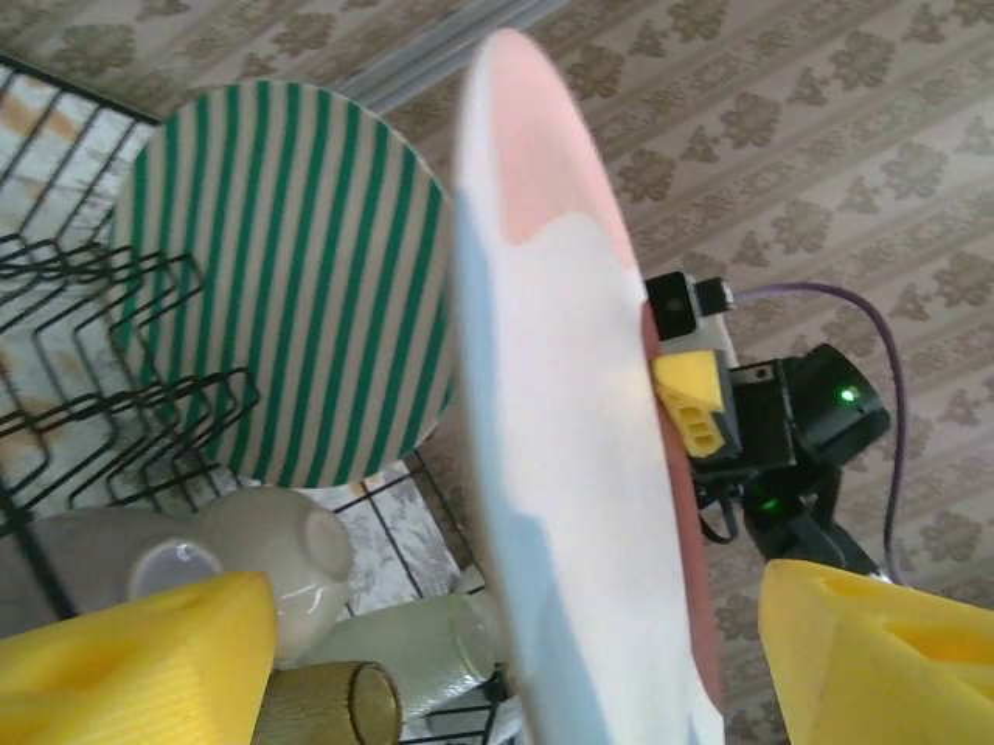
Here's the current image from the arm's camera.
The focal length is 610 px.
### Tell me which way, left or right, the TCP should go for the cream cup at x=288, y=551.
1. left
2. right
1.

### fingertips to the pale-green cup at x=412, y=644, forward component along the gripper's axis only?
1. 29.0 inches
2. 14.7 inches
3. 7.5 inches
3.

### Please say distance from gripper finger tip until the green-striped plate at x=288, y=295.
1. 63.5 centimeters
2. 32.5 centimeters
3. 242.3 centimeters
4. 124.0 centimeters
2.

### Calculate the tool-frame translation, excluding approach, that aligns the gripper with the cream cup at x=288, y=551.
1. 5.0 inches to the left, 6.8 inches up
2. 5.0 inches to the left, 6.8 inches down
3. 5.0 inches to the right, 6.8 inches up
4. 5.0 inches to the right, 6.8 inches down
2.

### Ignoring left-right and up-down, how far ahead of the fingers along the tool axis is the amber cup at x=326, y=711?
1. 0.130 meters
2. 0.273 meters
1.

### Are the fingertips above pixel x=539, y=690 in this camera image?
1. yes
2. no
1.

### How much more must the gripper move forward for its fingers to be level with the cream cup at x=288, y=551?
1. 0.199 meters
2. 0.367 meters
1.

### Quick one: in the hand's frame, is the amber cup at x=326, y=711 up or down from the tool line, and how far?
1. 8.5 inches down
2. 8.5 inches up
1.

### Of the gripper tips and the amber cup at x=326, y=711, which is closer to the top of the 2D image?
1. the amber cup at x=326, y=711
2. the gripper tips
2.

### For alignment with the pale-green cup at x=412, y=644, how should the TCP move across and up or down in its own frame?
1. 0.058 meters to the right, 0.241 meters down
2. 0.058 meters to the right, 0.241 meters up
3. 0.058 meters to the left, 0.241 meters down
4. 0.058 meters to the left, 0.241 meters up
3.

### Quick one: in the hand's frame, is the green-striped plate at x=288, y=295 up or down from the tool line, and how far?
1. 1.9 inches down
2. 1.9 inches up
1.

